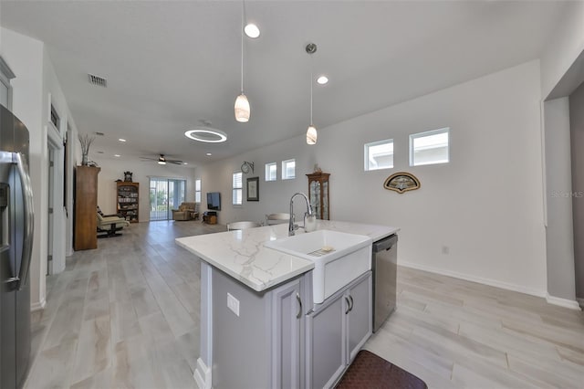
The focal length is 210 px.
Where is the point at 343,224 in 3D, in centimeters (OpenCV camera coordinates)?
(64, 37, 256)

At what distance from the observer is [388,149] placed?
3750 mm

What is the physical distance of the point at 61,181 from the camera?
11.4 feet

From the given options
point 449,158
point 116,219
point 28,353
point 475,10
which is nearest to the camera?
point 28,353

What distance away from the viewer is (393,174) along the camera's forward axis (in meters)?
3.57

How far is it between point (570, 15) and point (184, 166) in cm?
1176

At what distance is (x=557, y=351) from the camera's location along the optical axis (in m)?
1.62

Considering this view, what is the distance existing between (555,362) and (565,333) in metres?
0.53

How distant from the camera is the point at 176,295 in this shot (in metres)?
2.54

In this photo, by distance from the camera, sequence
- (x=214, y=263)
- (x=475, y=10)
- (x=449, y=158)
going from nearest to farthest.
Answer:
(x=214, y=263) → (x=475, y=10) → (x=449, y=158)

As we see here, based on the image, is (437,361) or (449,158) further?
(449,158)

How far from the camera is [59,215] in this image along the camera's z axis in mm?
3365

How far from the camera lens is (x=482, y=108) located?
109 inches

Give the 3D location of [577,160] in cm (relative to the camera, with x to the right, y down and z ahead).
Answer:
(297, -36, 214)

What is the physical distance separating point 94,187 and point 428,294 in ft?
21.5

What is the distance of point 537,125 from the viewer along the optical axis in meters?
2.41

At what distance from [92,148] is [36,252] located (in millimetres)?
6390

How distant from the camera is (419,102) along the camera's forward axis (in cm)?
331

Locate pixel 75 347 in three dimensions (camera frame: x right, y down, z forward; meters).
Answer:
(-1.75, 1.24, 1.67)

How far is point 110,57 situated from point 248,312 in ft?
10.3

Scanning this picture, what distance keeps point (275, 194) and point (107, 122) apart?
4128 mm

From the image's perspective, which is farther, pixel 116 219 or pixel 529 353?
pixel 116 219

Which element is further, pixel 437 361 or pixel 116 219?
pixel 116 219
